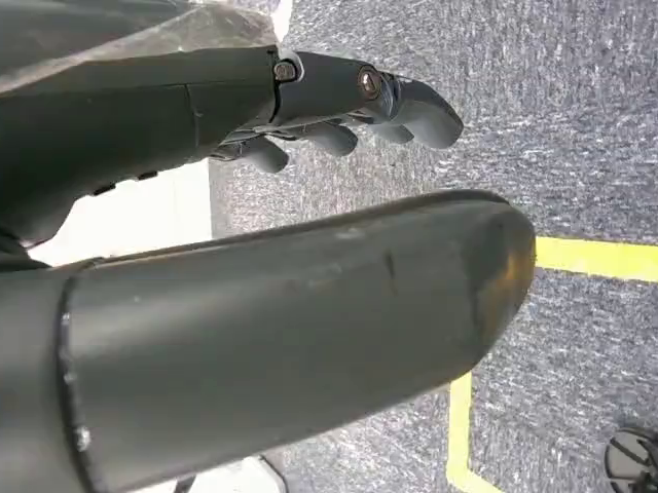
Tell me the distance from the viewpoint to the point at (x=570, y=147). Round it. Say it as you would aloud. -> Twenty-three inches.
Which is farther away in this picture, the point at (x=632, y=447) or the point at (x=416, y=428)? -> The point at (x=416, y=428).
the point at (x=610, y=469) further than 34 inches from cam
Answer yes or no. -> No.
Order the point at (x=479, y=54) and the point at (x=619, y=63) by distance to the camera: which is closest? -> The point at (x=619, y=63).
